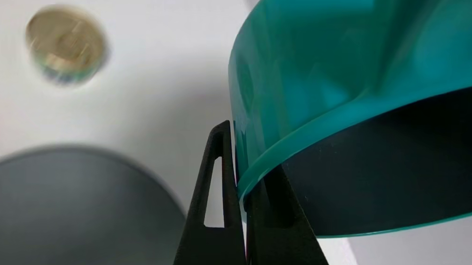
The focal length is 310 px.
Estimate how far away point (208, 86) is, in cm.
41.3
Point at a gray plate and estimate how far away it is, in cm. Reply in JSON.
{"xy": [54, 230], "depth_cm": 25.8}
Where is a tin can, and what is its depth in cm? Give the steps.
Position in the image: (65, 35)
Endpoints: (54, 5), (79, 81)
Size in pixels = √((79 − 54)² + (81 − 5)²) = 80 px
True size ≈ 7.3 cm
Distance from the camera = focal length × true size / size in pixels = 310 × 7.3 / 80 = 28.3 cm
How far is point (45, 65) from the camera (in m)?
0.280
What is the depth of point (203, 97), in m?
0.402
